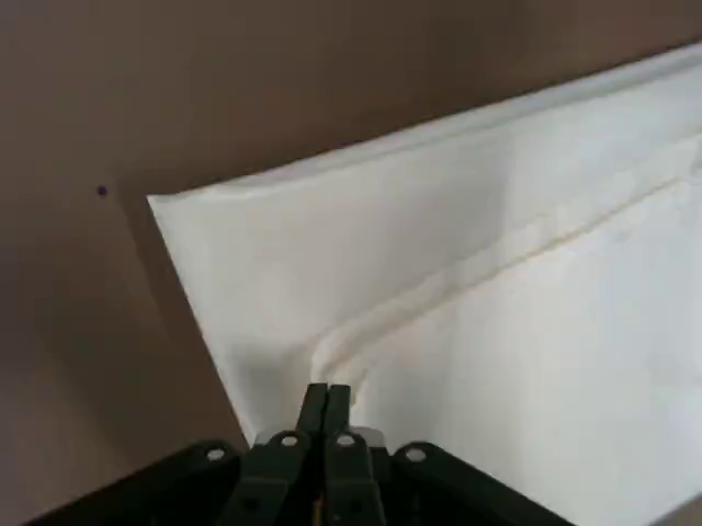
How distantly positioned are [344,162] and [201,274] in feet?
0.23

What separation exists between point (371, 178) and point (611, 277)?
0.471 ft

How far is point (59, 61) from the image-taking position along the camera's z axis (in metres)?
0.14

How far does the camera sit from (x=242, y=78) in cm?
15.1

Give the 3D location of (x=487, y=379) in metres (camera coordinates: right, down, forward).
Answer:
(0.069, 0.057, 0.217)

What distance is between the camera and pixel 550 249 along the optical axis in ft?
0.68

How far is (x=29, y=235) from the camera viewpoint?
0.14m

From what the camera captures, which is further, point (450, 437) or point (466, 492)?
point (450, 437)

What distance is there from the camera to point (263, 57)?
0.15 metres

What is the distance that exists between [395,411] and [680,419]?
19.7cm

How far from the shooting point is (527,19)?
0.18m

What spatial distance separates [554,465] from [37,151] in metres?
0.29

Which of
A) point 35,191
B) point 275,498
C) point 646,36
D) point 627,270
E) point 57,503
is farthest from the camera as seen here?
point 627,270

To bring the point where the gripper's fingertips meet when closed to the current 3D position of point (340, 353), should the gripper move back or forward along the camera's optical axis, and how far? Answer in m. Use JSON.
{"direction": "forward", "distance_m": 0.034}

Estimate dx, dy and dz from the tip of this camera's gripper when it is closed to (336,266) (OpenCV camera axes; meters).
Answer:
(0.001, -0.052, 0.025)

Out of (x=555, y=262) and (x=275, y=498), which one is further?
(x=555, y=262)

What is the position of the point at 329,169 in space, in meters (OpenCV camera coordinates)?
(-0.009, -0.040, 0.169)

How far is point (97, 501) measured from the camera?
0.284 ft

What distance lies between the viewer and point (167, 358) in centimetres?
17.1

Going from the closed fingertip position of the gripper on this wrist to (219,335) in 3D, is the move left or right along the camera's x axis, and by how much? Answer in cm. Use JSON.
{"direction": "left", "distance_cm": 4.6}

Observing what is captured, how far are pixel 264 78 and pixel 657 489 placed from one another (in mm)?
333

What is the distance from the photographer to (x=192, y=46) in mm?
144

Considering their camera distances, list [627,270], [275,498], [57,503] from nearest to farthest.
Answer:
[275,498] < [57,503] < [627,270]

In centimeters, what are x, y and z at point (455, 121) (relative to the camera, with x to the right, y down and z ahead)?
(4.3, -6.2, 17.9)

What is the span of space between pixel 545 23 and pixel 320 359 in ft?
0.57

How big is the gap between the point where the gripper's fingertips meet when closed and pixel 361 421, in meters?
0.05

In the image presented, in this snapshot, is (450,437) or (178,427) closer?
(178,427)
